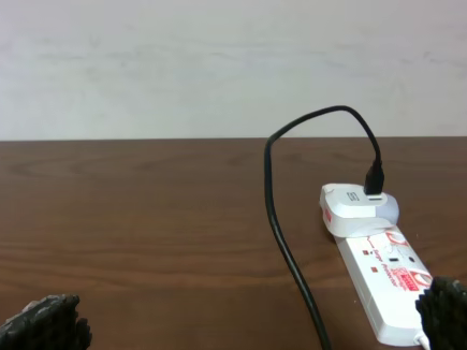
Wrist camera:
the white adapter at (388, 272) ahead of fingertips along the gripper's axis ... 0.176 m
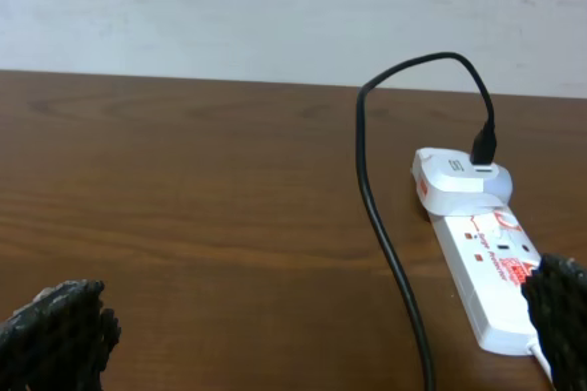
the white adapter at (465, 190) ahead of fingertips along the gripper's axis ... 0.216 m
